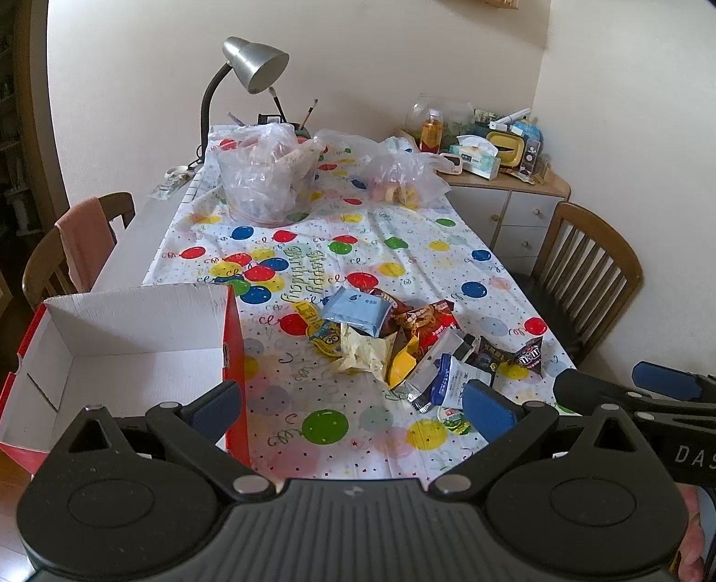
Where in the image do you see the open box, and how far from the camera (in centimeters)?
(140,316), 36.5 centimeters

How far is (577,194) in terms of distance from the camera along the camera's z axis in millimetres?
1034

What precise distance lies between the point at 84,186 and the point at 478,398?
1.372 metres

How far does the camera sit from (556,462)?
60 millimetres

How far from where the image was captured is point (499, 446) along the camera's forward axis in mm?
71

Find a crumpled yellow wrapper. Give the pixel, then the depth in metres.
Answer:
(363, 352), 0.399 metres

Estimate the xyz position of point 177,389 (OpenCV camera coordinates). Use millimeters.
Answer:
(-219, 119, 365)

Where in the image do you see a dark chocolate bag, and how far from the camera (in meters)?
(529,354), 0.435 meters

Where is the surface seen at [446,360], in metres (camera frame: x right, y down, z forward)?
(0.105, 0.082, 0.395)

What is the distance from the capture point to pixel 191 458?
0.063 meters

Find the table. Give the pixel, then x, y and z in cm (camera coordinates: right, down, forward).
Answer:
[127,251], at (-46.3, -8.3, 57.8)

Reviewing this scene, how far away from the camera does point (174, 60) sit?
0.775 metres

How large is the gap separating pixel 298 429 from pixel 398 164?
0.605 m

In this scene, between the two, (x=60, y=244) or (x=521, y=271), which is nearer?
(x=60, y=244)

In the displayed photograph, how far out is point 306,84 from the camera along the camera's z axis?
3.123ft

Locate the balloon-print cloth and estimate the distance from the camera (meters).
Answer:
(402, 251), 0.648 meters

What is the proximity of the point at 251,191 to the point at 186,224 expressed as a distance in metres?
0.159

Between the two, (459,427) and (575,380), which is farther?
(459,427)

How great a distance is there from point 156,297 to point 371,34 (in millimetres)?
1025

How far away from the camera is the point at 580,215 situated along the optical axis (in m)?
0.986

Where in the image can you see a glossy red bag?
(426,323)

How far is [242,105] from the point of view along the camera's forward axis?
935mm

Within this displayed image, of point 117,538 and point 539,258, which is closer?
point 117,538
